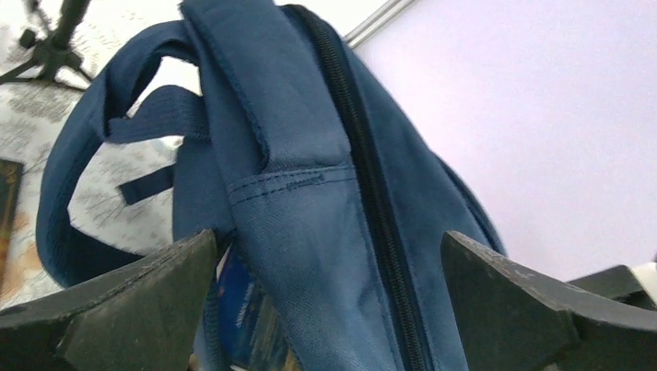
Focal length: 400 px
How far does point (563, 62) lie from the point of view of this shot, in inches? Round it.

Approx. 28 in.

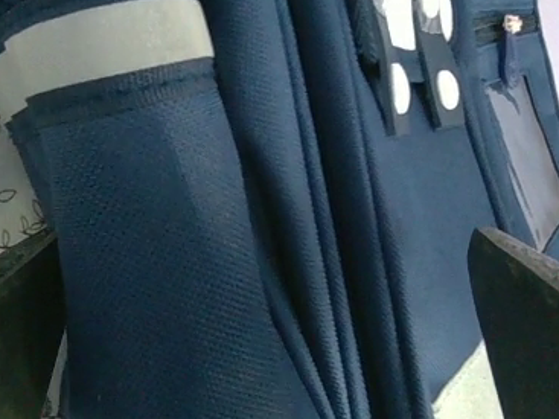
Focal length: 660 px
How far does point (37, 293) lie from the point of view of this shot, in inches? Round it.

Approx. 5 in.

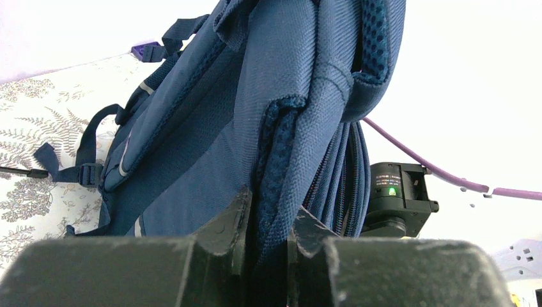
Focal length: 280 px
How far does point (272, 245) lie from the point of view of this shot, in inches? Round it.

Approx. 4 in.

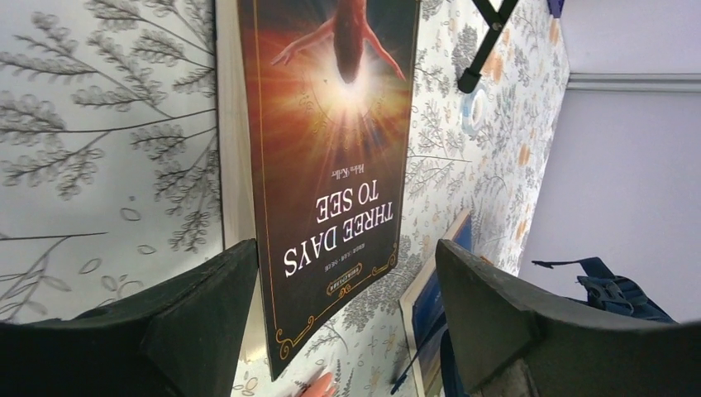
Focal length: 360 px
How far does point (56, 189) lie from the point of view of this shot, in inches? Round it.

Approx. 4 in.

